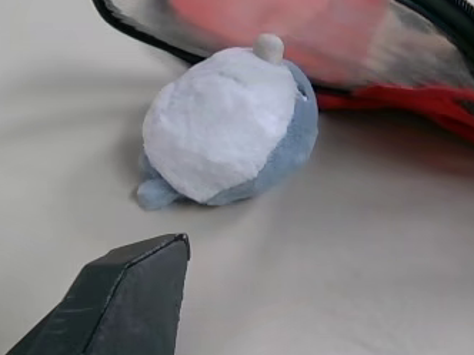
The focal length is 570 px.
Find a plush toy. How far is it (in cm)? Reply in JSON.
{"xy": [230, 129], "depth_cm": 21.4}
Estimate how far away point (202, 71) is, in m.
0.22
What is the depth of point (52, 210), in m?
0.23
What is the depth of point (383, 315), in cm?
23.3
